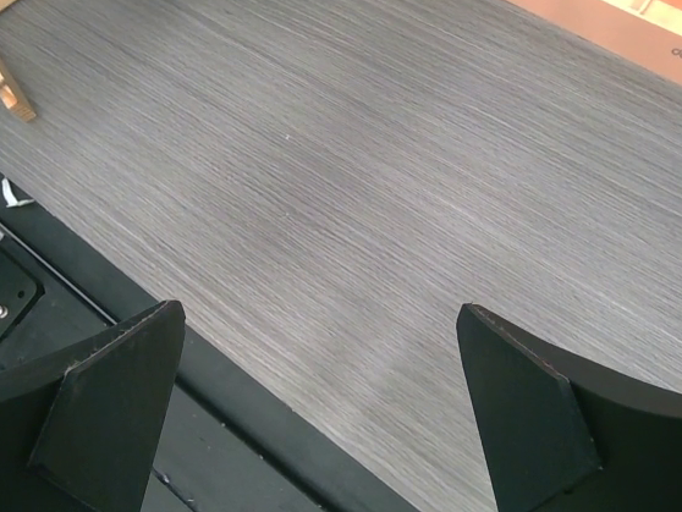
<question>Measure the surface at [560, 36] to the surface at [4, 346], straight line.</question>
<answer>21.0 inches</answer>
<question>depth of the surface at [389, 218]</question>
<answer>15.1 inches</answer>
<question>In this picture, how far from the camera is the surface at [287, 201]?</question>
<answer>15.6 inches</answer>
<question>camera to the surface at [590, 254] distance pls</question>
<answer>14.2 inches</answer>
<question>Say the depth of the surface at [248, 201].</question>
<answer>15.7 inches</answer>
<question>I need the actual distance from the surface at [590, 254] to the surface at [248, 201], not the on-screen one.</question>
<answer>10.6 inches</answer>
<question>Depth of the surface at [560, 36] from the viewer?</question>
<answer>16.1 inches</answer>
